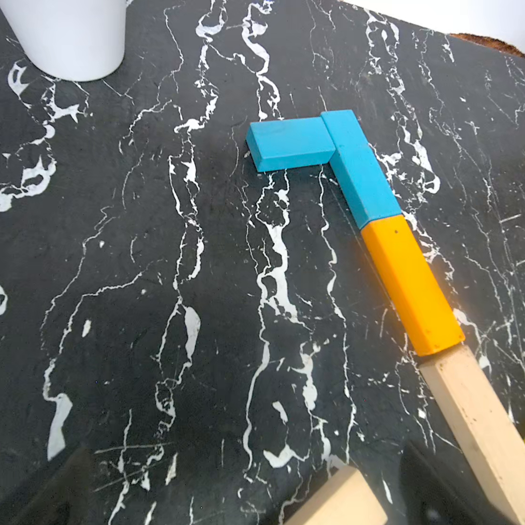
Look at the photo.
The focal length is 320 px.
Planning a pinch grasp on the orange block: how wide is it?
0.03 m
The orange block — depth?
0.20 m
